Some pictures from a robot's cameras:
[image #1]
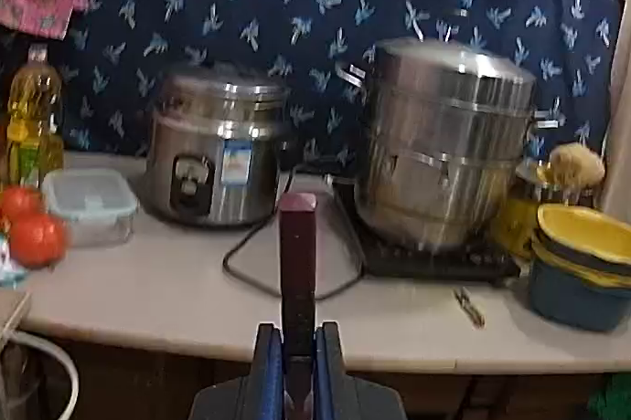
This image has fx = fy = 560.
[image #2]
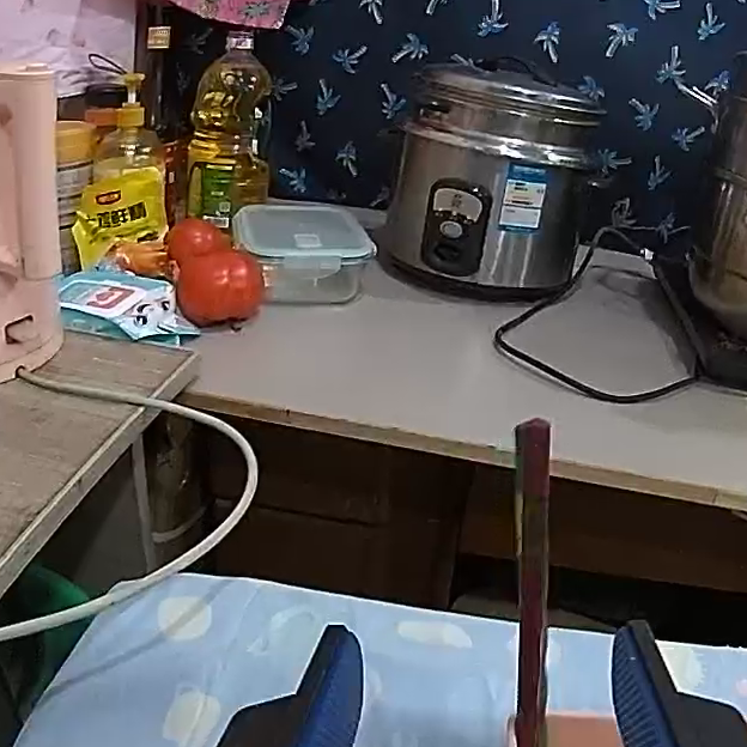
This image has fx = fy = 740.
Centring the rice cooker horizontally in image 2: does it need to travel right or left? left
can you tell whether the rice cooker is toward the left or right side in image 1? left
